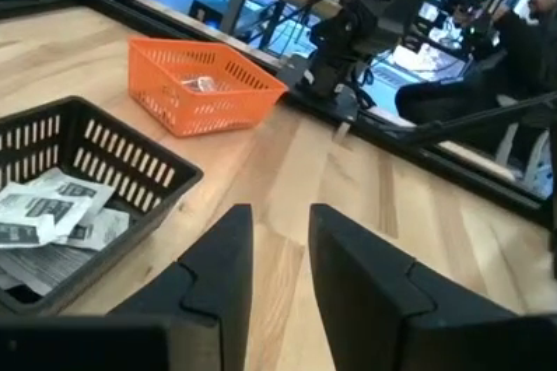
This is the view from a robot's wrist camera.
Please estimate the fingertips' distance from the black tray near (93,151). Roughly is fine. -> 25 cm
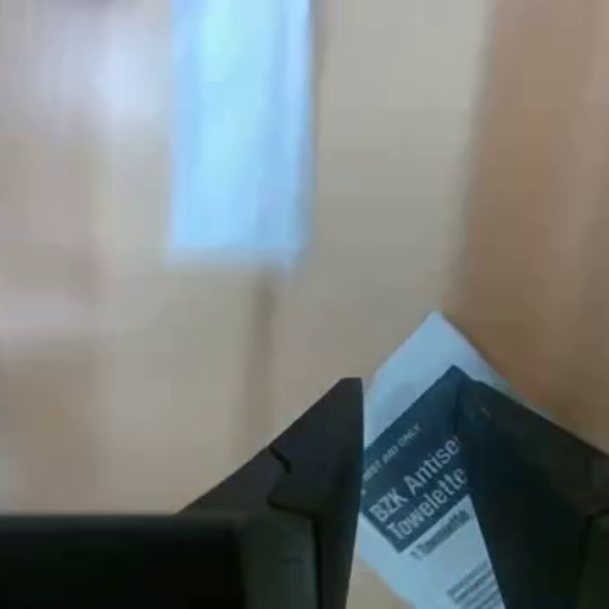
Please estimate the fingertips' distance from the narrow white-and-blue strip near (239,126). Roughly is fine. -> 6 cm
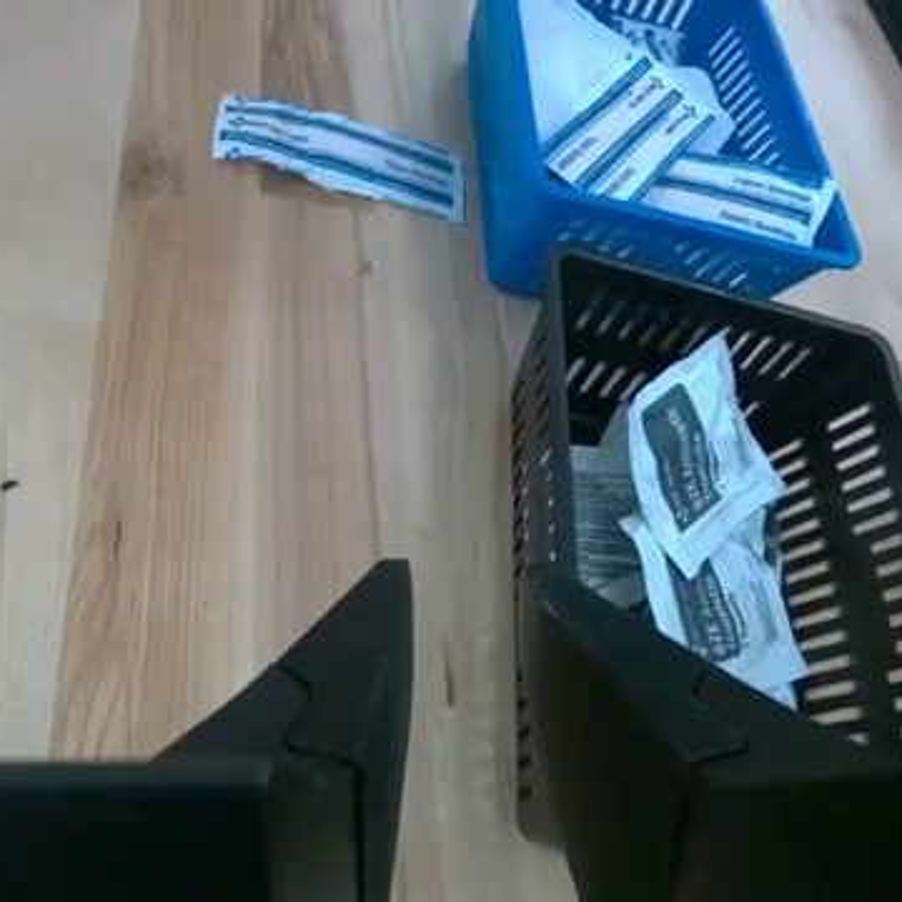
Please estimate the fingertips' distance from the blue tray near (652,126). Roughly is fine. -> 22 cm
